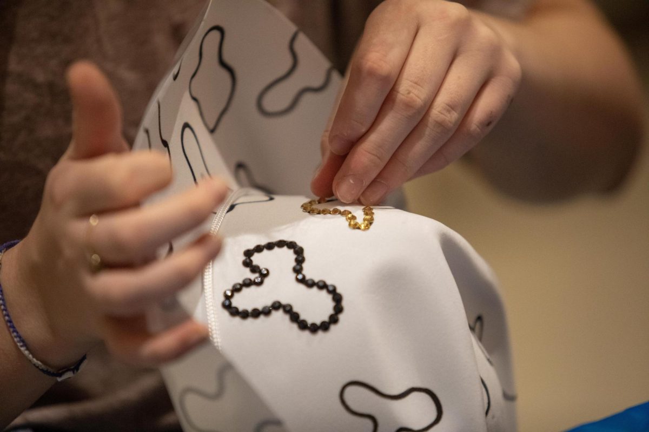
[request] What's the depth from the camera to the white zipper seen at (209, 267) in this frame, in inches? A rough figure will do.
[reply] The depth is 12 inches.
